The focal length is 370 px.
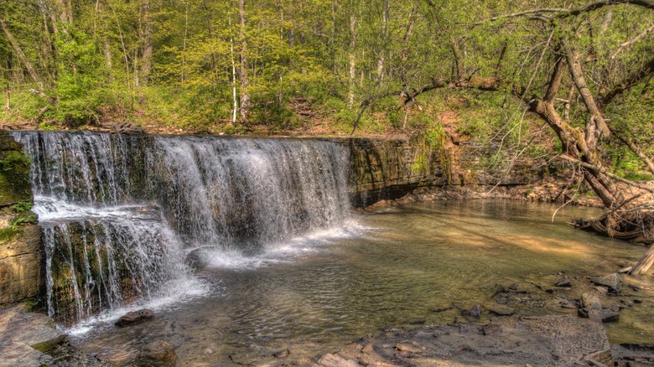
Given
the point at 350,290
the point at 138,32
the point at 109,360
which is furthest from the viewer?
the point at 138,32

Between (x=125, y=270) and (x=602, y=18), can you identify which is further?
(x=602, y=18)

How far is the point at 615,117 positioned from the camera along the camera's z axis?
32.2 ft

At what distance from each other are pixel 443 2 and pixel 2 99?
1697cm

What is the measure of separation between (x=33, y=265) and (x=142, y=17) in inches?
686

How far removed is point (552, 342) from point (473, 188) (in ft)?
39.5

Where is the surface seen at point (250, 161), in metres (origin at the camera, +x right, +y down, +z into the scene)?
(-1.97, -0.57, 9.55)

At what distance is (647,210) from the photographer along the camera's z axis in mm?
8367

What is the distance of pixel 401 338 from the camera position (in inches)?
173

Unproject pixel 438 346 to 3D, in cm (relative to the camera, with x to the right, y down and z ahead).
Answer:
(121, 178, 406)

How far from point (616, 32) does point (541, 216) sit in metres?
6.21

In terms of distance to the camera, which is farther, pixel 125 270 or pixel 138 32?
pixel 138 32

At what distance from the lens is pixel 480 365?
3.51 metres

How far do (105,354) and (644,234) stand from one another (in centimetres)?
1090

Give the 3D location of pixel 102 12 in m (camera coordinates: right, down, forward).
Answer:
(-9.22, -7.05, 15.30)

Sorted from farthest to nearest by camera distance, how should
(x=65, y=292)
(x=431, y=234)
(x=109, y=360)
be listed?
(x=431, y=234) > (x=65, y=292) > (x=109, y=360)

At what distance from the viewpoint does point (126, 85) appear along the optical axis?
15297 millimetres

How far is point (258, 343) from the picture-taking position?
4457 mm

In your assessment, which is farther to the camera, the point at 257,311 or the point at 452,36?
the point at 452,36

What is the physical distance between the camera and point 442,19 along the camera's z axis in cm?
849

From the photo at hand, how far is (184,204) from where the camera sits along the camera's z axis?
8.16 metres

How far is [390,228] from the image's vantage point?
34.1ft

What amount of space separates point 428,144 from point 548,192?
5058 mm
